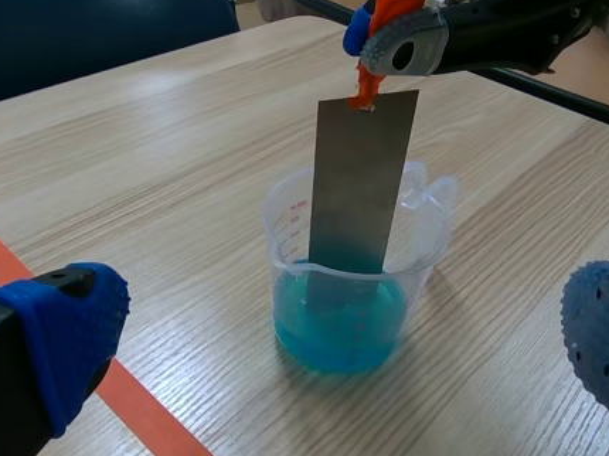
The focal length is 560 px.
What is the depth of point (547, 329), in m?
0.343
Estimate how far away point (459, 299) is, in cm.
35.9
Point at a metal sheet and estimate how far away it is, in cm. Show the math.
Location: (361, 145)
Edges: (315, 168), (399, 184)
Apparent span = sqrt((399 - 315)^2 + (184 - 168)^2) = 86 px
Physical span: about 3.9 cm
Depth = focal length * physical span / apparent span = 560 * 3.9 / 86 = 25.4 cm
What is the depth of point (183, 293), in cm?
34.6
